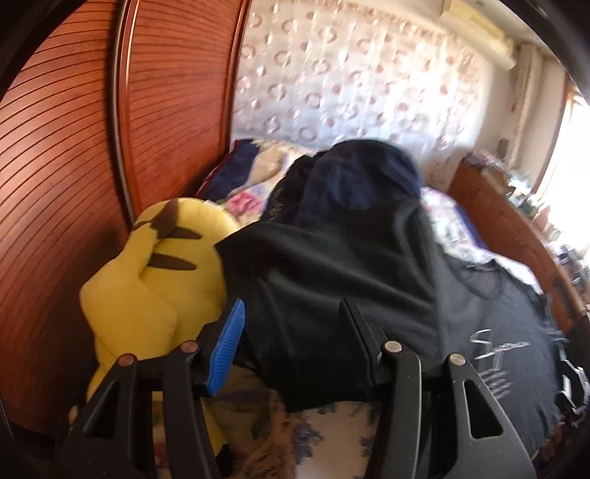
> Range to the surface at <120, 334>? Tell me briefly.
About 7.8 inches.
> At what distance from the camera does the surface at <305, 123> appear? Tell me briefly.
About 71.0 inches.
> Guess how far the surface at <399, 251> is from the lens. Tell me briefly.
7.4 inches from the camera.
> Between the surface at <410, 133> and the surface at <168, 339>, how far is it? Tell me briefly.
They're about 88.6 inches apart.
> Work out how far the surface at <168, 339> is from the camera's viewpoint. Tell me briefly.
9.2 inches, roughly.
